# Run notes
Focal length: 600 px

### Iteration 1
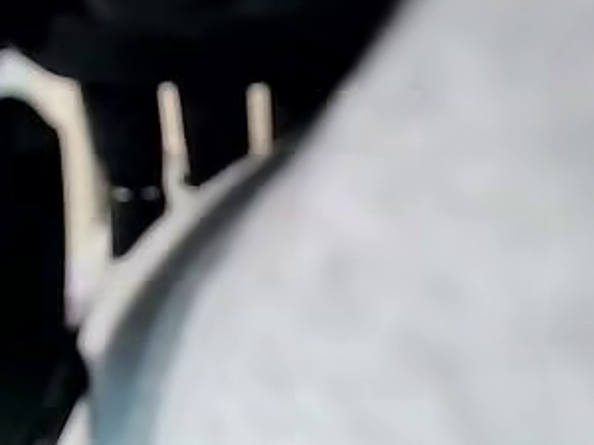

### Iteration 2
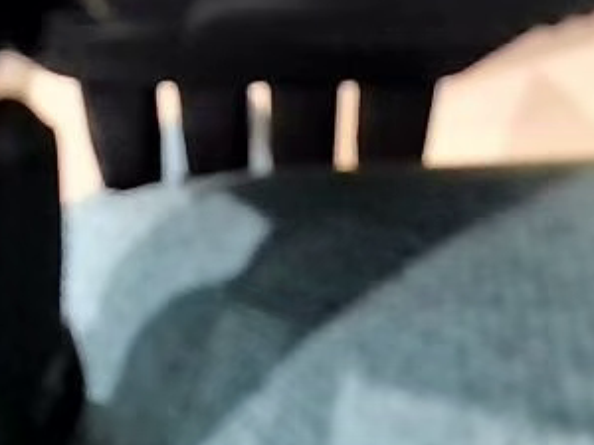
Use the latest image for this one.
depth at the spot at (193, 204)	11.3 centimeters
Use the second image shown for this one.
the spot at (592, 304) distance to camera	6.9 centimeters
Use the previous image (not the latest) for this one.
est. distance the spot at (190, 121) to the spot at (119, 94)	1.3 centimeters
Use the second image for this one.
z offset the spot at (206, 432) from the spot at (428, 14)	2.0 centimeters
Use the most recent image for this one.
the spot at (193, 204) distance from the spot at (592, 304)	7.1 centimeters
